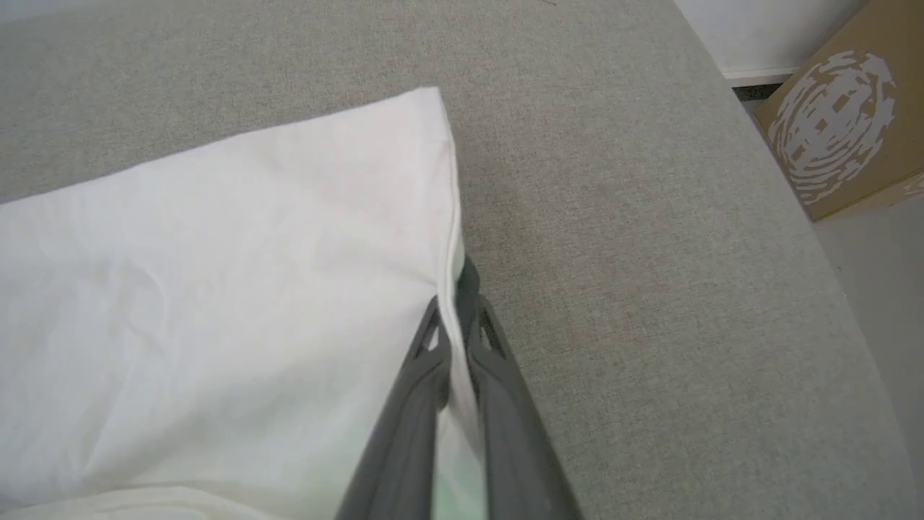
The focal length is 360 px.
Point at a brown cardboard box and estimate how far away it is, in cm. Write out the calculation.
Position in the image: (838, 136)
Endpoints: (838, 29), (838, 217)
Size in the image = 217 − 29 = 188 px
Real size ≈ 28.6 cm
Distance from the camera = focal length × real size / size in the image = 360 × 28.6 / 188 = 54.8 cm
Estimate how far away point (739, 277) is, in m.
0.178
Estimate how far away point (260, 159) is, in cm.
17.0
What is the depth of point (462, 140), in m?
0.193
